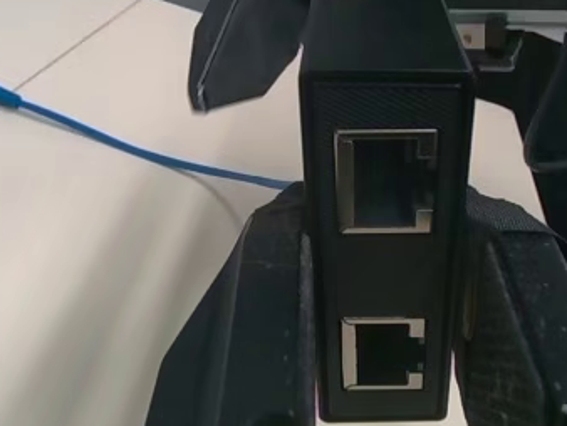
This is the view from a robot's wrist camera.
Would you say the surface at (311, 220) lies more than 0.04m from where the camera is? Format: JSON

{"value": true}

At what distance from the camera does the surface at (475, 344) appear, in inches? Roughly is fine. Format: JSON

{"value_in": 3}

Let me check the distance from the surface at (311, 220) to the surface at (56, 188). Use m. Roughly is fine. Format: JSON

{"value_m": 0.32}

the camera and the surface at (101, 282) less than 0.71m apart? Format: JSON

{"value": true}

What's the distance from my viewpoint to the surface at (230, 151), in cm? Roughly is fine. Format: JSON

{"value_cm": 45}

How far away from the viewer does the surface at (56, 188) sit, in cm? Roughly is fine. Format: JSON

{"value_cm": 38}

